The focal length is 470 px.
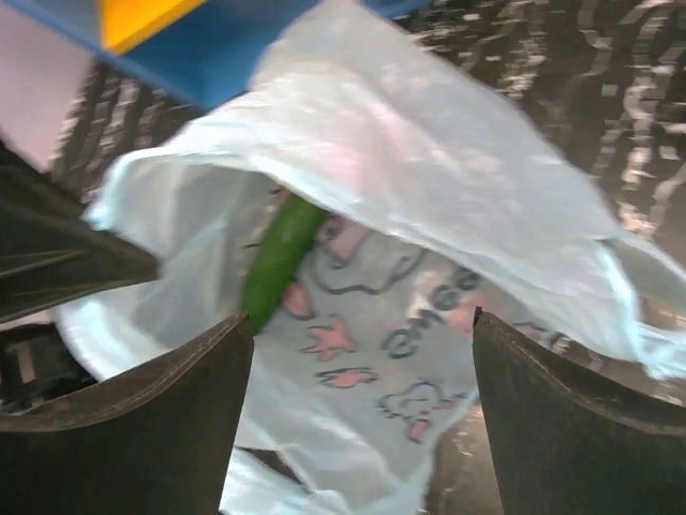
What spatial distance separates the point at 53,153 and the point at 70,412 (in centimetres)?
72.1

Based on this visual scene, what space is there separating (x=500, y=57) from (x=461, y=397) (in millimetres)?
304

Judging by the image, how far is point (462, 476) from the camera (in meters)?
0.379

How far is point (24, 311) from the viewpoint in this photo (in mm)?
213

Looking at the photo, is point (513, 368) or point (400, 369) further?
point (400, 369)

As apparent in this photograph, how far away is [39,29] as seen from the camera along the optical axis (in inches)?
24.68

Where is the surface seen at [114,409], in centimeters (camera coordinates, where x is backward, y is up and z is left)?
(-7.5, -2.4, 3.6)

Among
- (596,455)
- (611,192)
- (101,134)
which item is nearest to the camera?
(596,455)

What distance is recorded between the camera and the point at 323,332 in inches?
17.19

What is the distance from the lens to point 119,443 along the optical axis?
0.072 metres

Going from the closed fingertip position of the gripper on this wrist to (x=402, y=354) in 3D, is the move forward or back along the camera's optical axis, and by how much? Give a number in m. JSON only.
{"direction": "forward", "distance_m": 0.262}

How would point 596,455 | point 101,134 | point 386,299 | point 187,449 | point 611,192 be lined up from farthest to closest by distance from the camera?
point 101,134 > point 386,299 > point 611,192 > point 187,449 > point 596,455

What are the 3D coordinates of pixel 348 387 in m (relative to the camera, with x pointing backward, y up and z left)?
(-0.415, -0.117, -0.006)

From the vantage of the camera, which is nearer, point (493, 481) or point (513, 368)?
point (513, 368)

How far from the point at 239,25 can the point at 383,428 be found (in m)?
0.466

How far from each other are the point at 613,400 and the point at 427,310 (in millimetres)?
328

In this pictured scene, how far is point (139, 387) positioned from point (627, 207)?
1.244 feet

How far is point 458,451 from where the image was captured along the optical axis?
0.383m

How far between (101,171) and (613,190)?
596mm

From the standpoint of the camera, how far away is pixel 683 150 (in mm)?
343

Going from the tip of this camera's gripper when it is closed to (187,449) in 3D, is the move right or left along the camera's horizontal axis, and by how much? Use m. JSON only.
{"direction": "left", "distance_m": 0.039}

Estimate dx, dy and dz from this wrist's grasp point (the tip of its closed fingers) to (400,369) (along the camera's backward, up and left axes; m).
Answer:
(-0.260, -0.079, -0.045)

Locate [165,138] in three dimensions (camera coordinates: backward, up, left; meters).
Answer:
(-0.580, 0.145, 0.216)

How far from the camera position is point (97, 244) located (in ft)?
0.694

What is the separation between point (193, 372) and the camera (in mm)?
101

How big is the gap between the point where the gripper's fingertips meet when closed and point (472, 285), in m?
0.264

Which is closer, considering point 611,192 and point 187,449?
point 187,449
